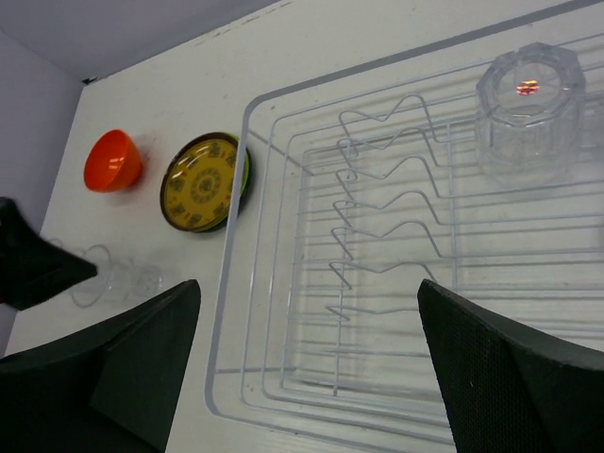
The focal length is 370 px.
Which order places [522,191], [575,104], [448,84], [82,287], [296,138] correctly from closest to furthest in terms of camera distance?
[575,104]
[522,191]
[448,84]
[296,138]
[82,287]

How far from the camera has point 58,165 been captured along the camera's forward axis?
84.3 cm

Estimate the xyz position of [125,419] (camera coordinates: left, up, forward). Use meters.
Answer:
(0.045, -0.046, 0.089)

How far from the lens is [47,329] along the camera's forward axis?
0.645m

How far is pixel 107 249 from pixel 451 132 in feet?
1.851

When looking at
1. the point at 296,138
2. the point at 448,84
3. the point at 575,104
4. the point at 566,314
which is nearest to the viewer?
the point at 575,104

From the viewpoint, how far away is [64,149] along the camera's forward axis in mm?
849

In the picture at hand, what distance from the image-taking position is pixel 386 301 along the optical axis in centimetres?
37.3

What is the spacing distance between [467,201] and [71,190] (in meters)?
0.749

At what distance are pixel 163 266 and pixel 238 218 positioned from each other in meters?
0.144

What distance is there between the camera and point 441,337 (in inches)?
4.71

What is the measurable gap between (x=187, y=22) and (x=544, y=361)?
2.655ft

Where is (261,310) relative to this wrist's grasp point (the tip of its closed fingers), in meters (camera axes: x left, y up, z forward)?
(0.055, -0.075, 0.291)

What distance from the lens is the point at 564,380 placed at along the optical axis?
0.061 metres

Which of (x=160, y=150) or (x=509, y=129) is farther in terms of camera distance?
(x=160, y=150)

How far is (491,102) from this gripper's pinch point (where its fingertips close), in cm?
20.8

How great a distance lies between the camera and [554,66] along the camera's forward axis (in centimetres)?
25.1

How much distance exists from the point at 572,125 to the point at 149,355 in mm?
306

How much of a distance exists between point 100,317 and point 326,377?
40.3 cm

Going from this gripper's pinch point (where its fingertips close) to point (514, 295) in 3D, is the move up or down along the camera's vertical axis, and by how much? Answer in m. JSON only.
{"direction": "down", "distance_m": 0.037}

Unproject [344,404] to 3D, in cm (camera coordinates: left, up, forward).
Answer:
(-3.5, -16.9, 36.3)

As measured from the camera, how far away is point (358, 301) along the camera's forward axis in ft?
1.269

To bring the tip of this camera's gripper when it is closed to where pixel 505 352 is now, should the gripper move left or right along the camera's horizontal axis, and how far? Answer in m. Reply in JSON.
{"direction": "right", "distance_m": 0.044}

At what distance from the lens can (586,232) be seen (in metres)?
0.307

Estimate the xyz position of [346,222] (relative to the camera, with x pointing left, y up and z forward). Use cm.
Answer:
(-4.2, 1.1, 41.6)

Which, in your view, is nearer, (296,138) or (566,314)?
(566,314)

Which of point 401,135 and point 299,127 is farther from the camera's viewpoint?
point 299,127
